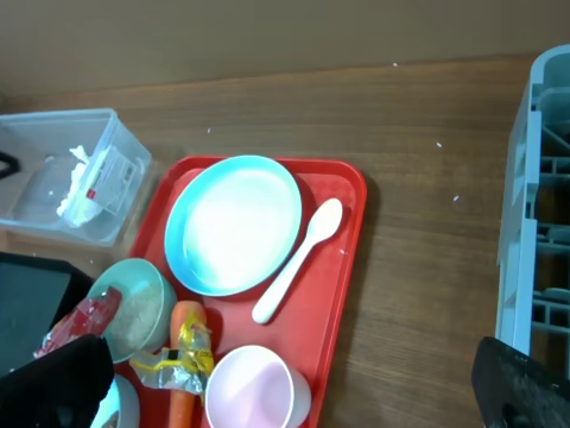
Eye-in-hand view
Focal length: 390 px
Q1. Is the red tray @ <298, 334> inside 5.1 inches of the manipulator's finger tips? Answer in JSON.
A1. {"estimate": false}

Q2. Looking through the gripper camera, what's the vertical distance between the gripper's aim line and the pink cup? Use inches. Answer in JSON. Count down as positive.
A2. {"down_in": 8.2}

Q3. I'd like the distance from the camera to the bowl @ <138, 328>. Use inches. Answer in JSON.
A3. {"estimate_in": 17.9}

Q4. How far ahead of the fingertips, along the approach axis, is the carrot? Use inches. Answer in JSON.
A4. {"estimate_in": 8.0}

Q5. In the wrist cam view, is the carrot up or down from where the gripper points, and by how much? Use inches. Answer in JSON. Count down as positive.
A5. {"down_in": 10.3}

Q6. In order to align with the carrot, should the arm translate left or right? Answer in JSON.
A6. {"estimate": "left"}

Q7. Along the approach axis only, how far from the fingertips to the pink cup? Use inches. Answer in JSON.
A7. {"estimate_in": 6.5}

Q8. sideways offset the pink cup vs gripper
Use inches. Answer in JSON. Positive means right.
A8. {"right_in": -1.0}

